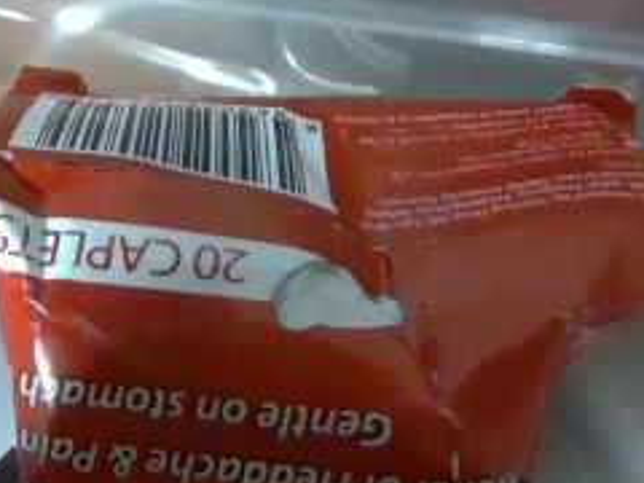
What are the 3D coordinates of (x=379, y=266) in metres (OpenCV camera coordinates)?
(0.004, 0.002, 0.070)

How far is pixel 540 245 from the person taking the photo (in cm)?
7.5

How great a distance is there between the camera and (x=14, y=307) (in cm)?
7.0

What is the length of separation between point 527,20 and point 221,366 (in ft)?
0.36

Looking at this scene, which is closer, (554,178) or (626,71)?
(554,178)

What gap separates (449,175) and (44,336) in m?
0.04

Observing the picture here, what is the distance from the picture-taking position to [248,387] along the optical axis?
7.0 cm

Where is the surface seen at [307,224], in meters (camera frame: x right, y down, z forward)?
(-0.001, -0.001, 0.071)

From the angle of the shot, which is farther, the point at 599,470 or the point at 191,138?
the point at 599,470

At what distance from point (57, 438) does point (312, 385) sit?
0.84 inches

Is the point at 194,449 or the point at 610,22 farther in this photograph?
the point at 610,22

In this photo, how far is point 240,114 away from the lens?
0.08 metres

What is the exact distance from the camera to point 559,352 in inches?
2.98

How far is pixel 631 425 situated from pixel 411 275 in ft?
0.31

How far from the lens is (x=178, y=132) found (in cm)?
7.9

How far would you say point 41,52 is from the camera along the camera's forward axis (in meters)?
0.18

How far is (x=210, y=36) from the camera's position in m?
0.17

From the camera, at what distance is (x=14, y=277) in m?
0.07

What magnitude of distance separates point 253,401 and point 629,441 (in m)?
0.10

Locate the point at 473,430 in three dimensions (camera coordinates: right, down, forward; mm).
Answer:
(12, 15, 72)

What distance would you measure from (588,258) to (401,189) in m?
0.02
